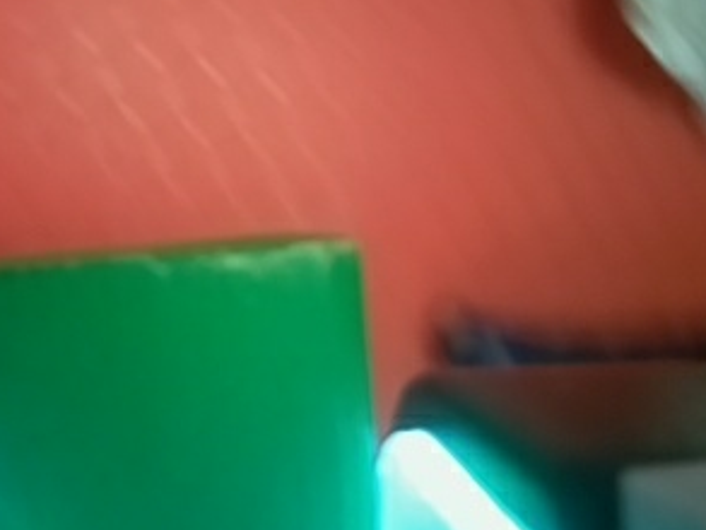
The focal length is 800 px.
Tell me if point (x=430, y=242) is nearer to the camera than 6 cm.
No.
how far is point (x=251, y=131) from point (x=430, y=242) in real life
Straight line: 3.8 cm.
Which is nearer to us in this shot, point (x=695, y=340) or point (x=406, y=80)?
That's point (x=406, y=80).
